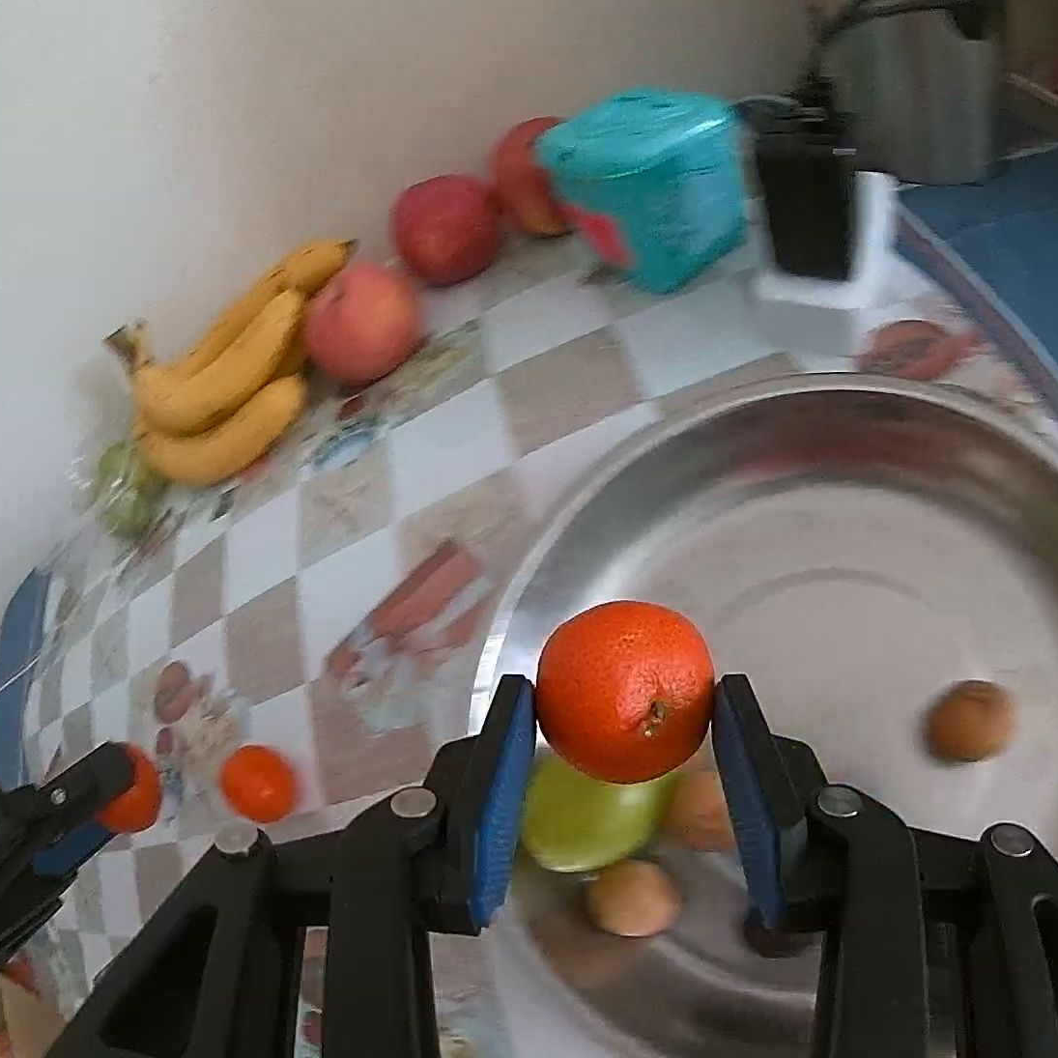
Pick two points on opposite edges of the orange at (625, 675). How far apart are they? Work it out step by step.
Actual size: about 3.8 cm
Edge pixels: (618, 783), (630, 601)
Size in the image = sqrt((630 - 618)^2 + (783 - 601)^2) = 182 px
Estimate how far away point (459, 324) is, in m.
0.330
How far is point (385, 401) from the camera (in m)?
0.318
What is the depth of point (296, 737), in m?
0.240
